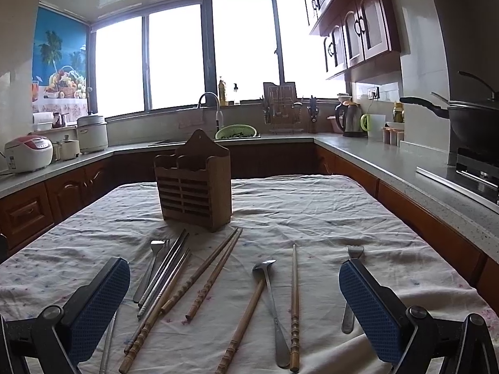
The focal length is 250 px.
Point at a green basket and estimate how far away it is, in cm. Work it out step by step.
Pixel: (236, 130)
Edge pixels: (217, 132), (256, 130)
Apparent size = sqrt((256 - 217)^2 + (132 - 130)^2) = 39 px
Physical size: about 30.0 cm
Depth = focal length * physical size / apparent size = 250 * 30.0 / 39 = 192.3 cm
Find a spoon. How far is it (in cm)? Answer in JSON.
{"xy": [281, 344], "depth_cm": 19.9}
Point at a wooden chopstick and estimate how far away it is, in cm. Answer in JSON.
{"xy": [234, 344], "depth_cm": 20.2}
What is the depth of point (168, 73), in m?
2.24
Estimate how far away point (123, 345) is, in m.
0.20
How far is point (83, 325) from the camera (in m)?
0.06
